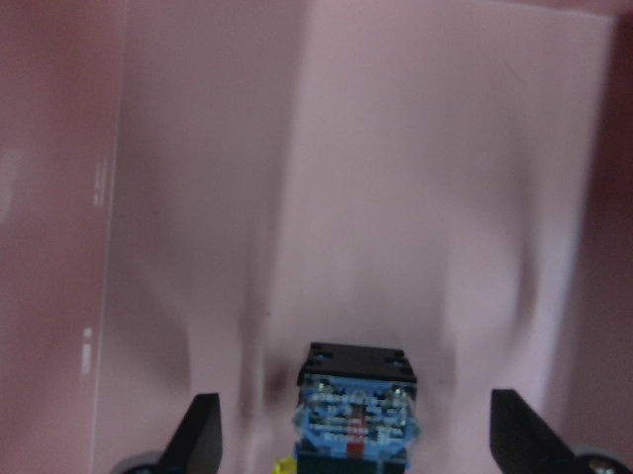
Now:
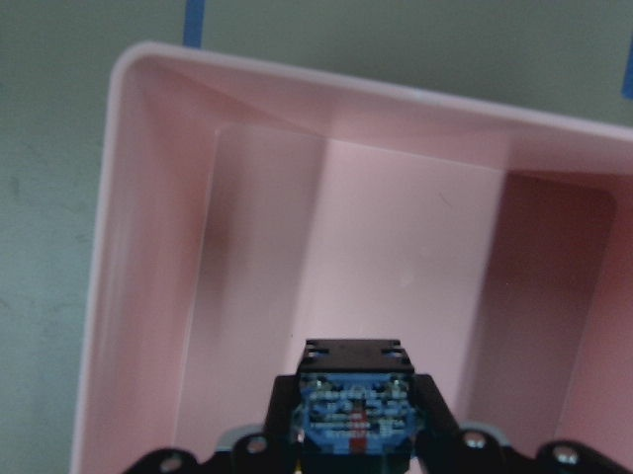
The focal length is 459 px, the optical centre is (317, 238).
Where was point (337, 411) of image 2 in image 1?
moved
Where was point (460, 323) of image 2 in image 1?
[545, 279]
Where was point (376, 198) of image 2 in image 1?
[398, 76]
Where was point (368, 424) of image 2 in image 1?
moved
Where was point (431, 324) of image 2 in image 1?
[497, 283]
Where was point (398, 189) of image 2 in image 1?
[434, 57]
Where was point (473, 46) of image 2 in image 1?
out of view
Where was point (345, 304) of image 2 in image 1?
[354, 256]
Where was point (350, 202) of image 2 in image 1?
[355, 85]
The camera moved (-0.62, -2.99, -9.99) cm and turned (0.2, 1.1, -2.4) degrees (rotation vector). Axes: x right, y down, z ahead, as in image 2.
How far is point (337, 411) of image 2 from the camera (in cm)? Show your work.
In image 1: it moved, so can't triangulate
Depth by eye ≈ 13.2 cm
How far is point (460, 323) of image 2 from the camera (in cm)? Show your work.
In image 1: (545, 279)
Lens distortion: small
Corrected for the turn = (545, 279) rotated by (-0.2, -1.1, 2.4) degrees = (532, 289)
Shift in x = 532 − 460 = 72 px
Pixels from centre = 532 − 317 = 215 px
Depth = (focal length × move right − pixels from centre × move ahead) ÷ shift = (459 × (-0.62) − 215 × (-9.99)) ÷ 72 = (-284.58 − (-2147.85)) ÷ 72 = 1863.27 ÷ 72 = 25.9 cm
